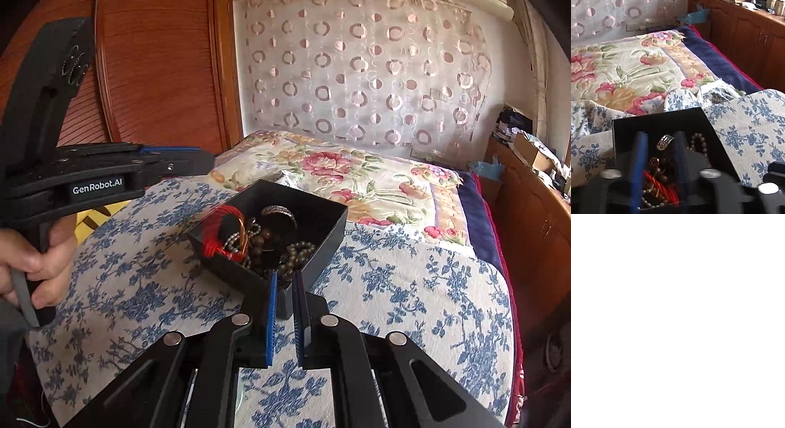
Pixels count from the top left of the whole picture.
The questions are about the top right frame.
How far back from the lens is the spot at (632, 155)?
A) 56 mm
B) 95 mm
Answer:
B)
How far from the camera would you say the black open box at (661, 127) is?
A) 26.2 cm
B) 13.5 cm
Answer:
A)
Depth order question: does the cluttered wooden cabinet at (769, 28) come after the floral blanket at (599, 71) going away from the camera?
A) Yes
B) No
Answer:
A)
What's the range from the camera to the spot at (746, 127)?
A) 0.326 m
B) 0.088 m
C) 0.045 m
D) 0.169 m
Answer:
A)
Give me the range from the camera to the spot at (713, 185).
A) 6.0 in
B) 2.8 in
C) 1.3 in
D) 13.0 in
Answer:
B)
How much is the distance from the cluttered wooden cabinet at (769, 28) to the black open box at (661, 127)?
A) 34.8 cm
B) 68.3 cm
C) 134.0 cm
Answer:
C)
